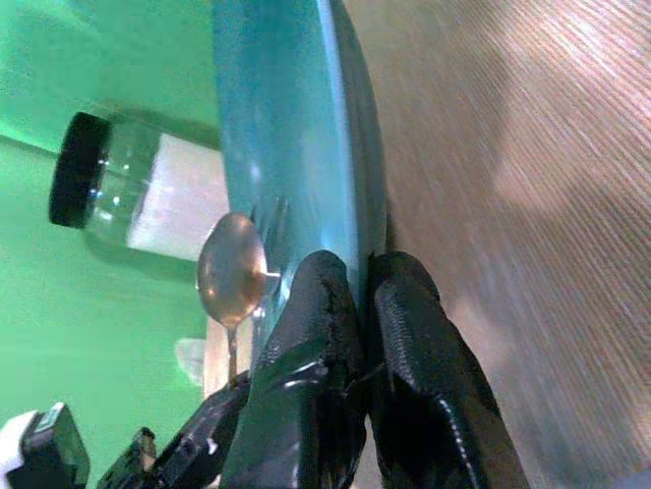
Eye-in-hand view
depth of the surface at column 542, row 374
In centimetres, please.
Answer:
About 10.4 centimetres.
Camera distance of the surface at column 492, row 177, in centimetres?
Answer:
It's about 13.2 centimetres away.
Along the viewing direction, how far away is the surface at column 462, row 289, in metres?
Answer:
The surface at column 462, row 289 sits about 0.136 metres away.
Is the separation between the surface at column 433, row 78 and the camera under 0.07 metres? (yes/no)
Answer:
no
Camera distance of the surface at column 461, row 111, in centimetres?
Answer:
It's about 15.2 centimetres away.
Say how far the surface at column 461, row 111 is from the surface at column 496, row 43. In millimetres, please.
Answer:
Looks like 25 millimetres.
